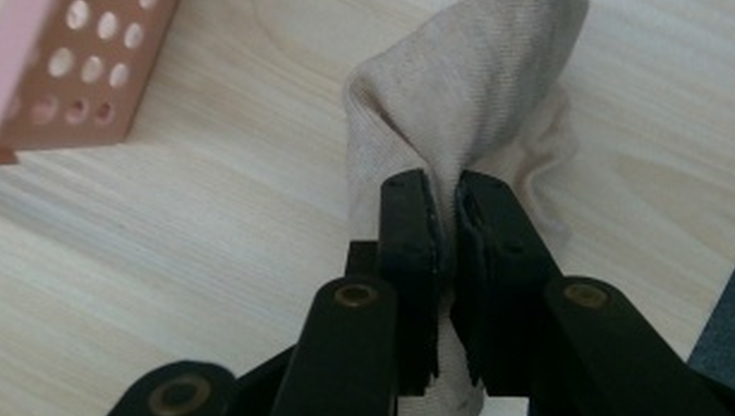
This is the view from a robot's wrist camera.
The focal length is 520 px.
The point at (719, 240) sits 0.189 m from the camera.
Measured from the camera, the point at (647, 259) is 0.193 m away.
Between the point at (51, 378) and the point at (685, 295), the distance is 0.259 m.
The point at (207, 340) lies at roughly 0.218 m from the camera.
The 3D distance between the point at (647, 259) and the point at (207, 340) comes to 0.177 m.
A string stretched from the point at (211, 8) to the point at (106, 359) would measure 0.151 m.
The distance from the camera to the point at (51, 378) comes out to 0.229 m.
